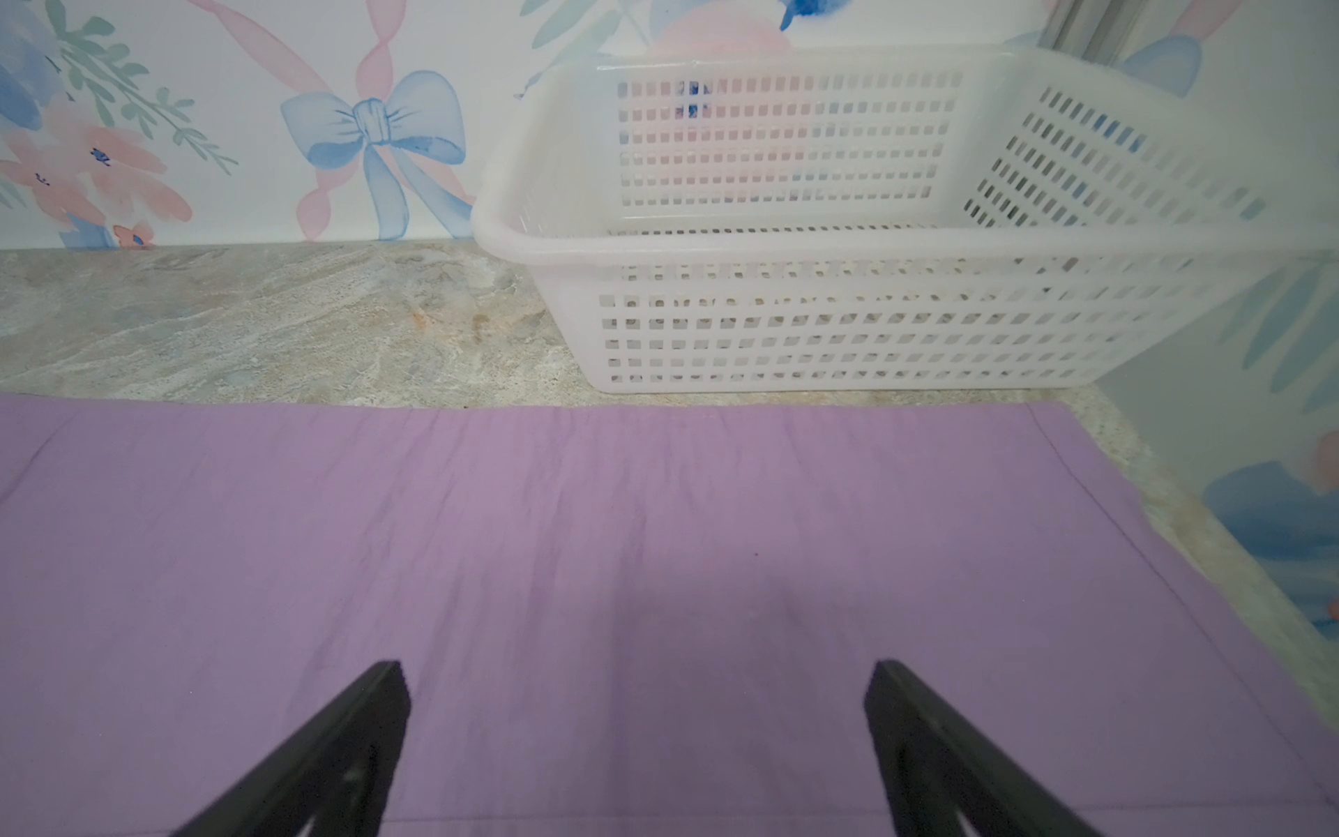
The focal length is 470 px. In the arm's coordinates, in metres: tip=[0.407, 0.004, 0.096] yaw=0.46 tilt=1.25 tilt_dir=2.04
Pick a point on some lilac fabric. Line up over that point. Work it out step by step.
Lilac fabric: at (639, 588)
Where the gripper would land: (654, 776)
Error right in the image ≈ -0.006 m
Error up in the image ≈ 0.059 m
Image right, in the arm's axes = (cos(yaw), sin(yaw)) = (cos(0.46), sin(0.46)) = (0.896, 0.444)
Image up, in the arm's axes = (-sin(yaw), cos(yaw)) = (-0.444, 0.896)
Move = error right × image right + error up × image up = -0.006 × (0.896, 0.444) + 0.059 × (-0.444, 0.896) = (-0.032, 0.050) m
Goal = tip + move = (0.407, 0.004) + (-0.032, 0.050) = (0.375, 0.054) m
Length of the move = √((-0.032)² + 0.050²) = 0.059 m
Already lined up (within 0.02 m)? 0.059 ≥ 0.02, so no
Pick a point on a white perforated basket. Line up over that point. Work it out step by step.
White perforated basket: at (913, 196)
Where the gripper would land: (654, 776)
Error right in the image ≈ 0.210 m
Error up in the image ≈ 0.355 m
Image right, in the arm's axes = (cos(yaw), sin(yaw)) = (cos(0.46), sin(0.46)) = (0.896, 0.444)
Image up, in the arm's axes = (-sin(yaw), cos(yaw)) = (-0.444, 0.896)
Move = error right × image right + error up × image up = 0.210 × (0.896, 0.444) + 0.355 × (-0.444, 0.896) = (0.031, 0.411) m
Goal = tip + move = (0.407, 0.004) + (0.031, 0.411) = (0.438, 0.415) m
Length of the move = √(0.031² + 0.411²) = 0.412 m
Already lined up (within 0.02 m)? 0.412 ≥ 0.02, so no
